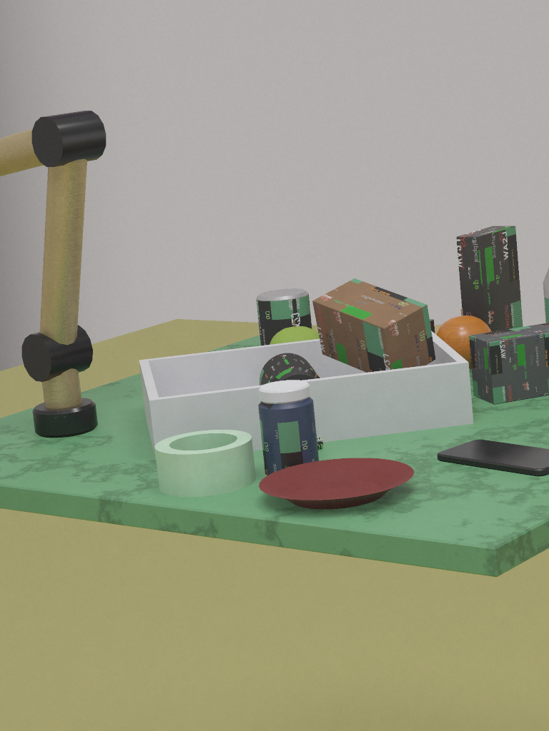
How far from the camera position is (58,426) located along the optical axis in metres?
2.404

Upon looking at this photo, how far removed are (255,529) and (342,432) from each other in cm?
31.5

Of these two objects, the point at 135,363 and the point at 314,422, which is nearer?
the point at 314,422

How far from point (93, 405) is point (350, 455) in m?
0.411

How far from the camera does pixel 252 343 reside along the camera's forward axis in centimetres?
292.0

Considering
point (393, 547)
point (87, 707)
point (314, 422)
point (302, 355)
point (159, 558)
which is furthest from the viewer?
point (159, 558)

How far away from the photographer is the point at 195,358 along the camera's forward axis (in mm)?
2468

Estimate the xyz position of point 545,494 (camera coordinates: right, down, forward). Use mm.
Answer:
(276, 132, 1941)

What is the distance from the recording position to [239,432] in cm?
213.4

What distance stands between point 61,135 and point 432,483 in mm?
632

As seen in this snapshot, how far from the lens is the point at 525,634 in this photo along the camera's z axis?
13.874 feet

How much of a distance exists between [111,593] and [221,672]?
707mm

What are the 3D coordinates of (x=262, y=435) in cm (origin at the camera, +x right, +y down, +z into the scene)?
(-1.3, 7.7, 209.4)

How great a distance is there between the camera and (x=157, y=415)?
222.2 centimetres

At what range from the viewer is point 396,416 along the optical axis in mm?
2256

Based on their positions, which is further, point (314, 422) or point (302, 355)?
point (302, 355)

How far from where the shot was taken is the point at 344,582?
471.3cm

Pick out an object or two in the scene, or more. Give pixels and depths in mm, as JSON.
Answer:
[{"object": "jar", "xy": [287, 425], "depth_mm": 2071}, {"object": "plate", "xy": [337, 482], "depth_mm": 2051}]
